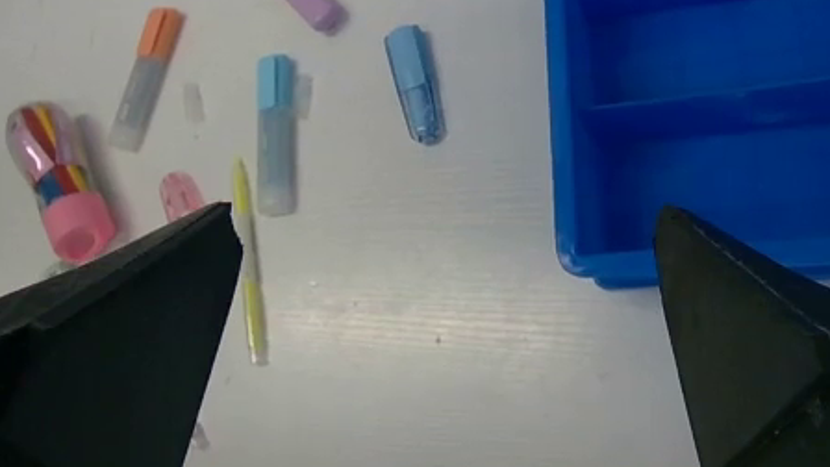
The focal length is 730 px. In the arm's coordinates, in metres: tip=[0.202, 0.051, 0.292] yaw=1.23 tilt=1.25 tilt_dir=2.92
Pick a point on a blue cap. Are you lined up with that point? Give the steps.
Blue cap: pixel (276, 69)
Spot straight below the gripper: (635, 338)
Error right in the picture ≈ -0.236 m
Error up in the picture ≈ 0.188 m
Picture right, in the arm's axes = (cos(yaw), sin(yaw)) = (cos(1.23), sin(1.23)) = (0.334, 0.942)
Picture up, in the arm's axes = (-sin(yaw), cos(yaw)) = (-0.942, 0.334)
Move = error right × picture right + error up × picture up = -0.236 × (0.334, 0.942) + 0.188 × (-0.942, 0.334) = (-0.256, -0.160) m
Goal = tip + move = (0.202, 0.051) + (-0.256, -0.160) = (-0.054, -0.109) m
Distance to move = √((-0.256)² + (-0.160)²) = 0.302 m
Lined up (within 0.02 m)? 0.302 ≥ 0.02, so no
